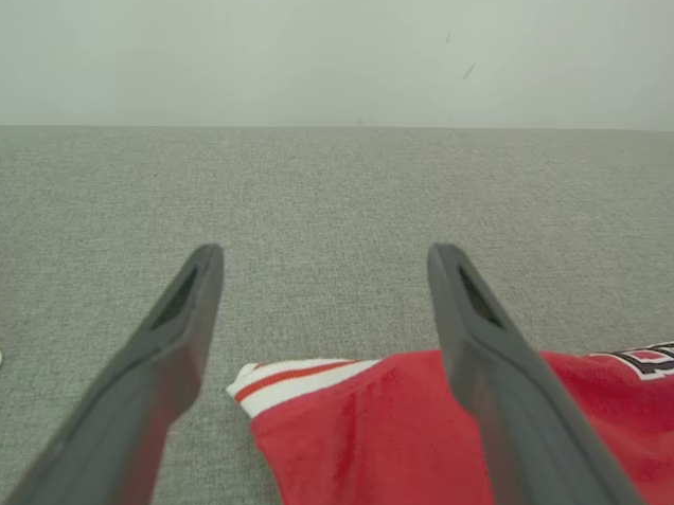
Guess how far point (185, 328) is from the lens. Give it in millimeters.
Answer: roughly 83 millimeters
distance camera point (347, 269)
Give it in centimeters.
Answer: roughly 25.1 centimeters
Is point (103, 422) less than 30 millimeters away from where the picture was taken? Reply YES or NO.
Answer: NO
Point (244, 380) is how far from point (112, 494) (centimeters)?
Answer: roughly 11.7 centimeters
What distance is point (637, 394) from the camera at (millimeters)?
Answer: roughly 190 millimeters
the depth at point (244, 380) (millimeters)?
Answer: roughly 177 millimeters
